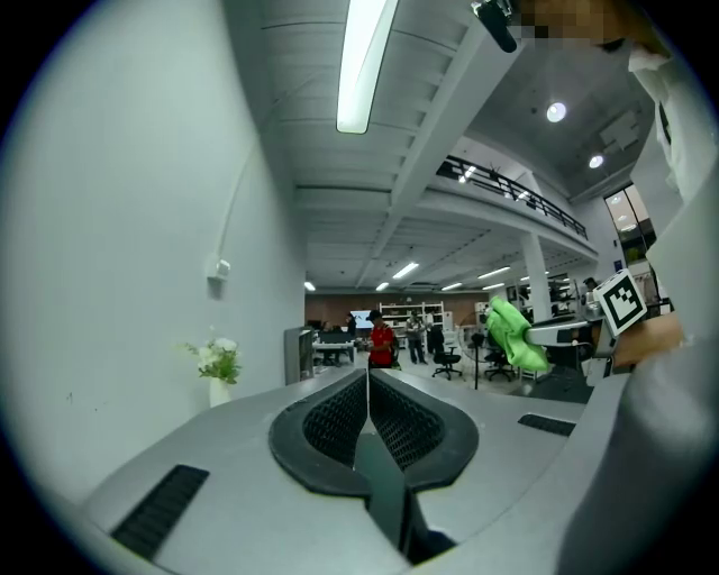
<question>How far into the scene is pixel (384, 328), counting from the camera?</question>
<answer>2.42 m</answer>
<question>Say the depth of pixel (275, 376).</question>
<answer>1.19 m</answer>
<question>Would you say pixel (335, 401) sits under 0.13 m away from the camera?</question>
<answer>yep</answer>
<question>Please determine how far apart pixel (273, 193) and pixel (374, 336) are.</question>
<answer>2.10 m</answer>
